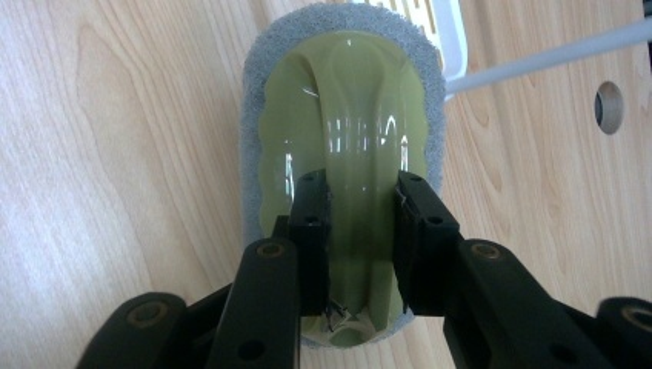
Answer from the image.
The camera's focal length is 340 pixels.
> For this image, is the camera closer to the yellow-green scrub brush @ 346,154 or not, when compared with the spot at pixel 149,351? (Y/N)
N.
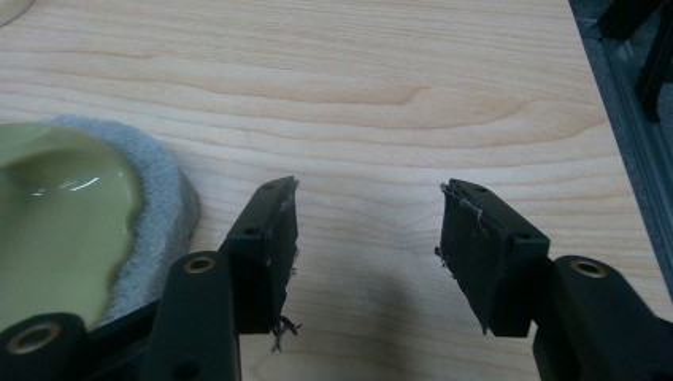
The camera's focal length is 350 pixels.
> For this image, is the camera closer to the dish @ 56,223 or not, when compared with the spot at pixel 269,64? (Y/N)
Y.
